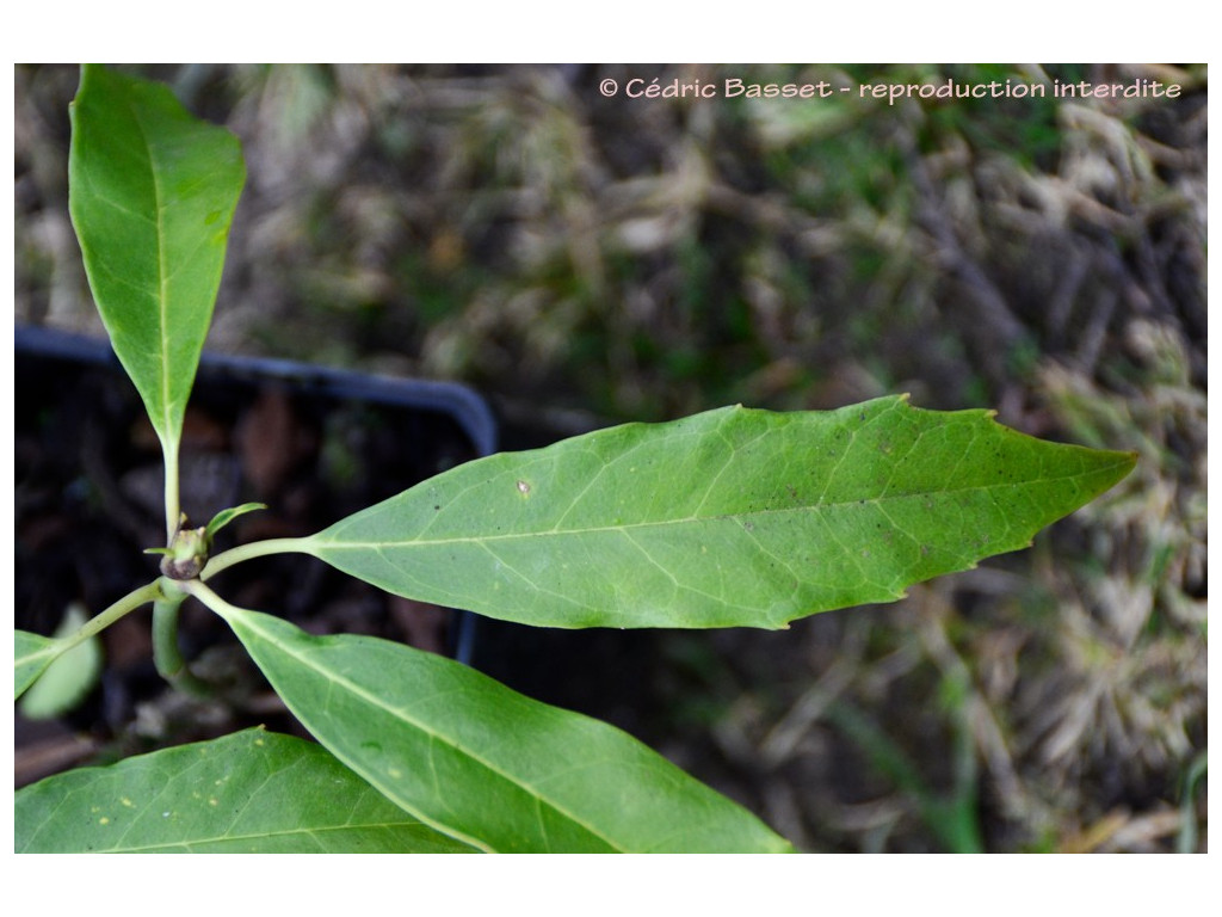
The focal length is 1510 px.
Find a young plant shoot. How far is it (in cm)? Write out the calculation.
Location: (494, 562)
Opposite edges: (23, 640), (1110, 486)
Size in the image = √((1110 − 23)² + (640 − 486)²) = 1098 px
True size ≈ 15.8 cm
Distance from the camera = focal length × true size / size in the image = 1510 × 15.8 / 1098 = 21.7 cm
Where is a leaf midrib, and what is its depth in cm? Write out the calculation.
Location: (664, 523)
Opposite edges: (309, 542), (1122, 462)
Size in the image = √((1122 − 309)² + (542 − 462)²) = 817 px
True size ≈ 12.3 cm
Distance from the camera = focal length × true size / size in the image = 1510 × 12.3 / 817 = 22.7 cm
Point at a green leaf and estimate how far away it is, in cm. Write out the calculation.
Location: (717, 518)
Opposite edges: (296, 549), (1133, 463)
Size in the image = √((1133 − 296)² + (549 − 463)²) = 841 px
True size ≈ 12.0 cm
Distance from the camera = focal length × true size / size in the image = 1510 × 12.0 / 841 = 21.5 cm
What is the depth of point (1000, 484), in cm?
21.3
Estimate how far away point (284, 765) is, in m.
0.229
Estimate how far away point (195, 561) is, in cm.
21.7
